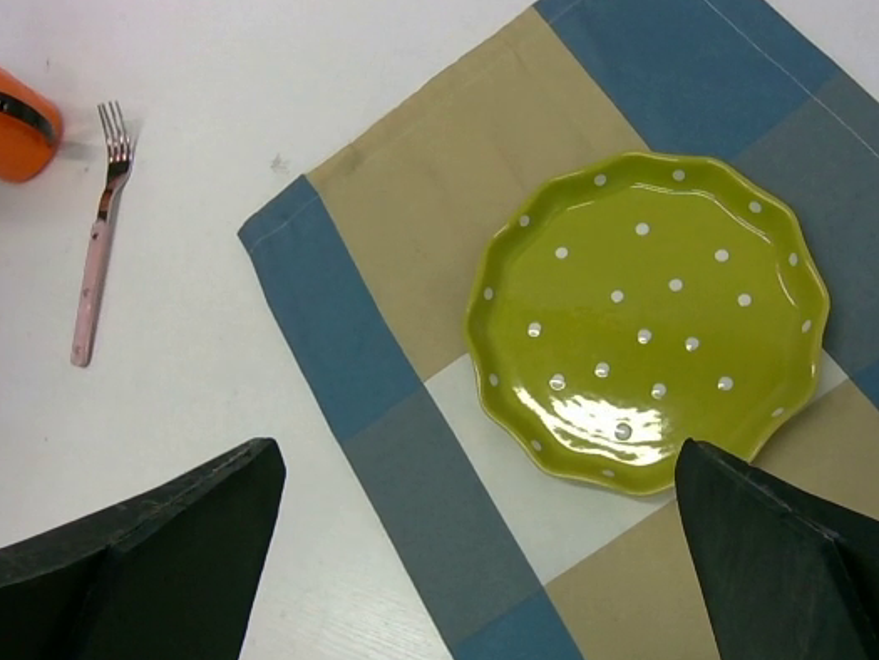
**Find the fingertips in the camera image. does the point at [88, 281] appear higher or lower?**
The point at [88, 281] is higher in the camera image.

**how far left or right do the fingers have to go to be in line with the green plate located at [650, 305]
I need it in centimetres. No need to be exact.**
10 cm right, more or less.

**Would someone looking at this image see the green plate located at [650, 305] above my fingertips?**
Yes.

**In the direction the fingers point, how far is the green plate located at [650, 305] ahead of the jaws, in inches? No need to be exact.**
7 in along the approach axis.

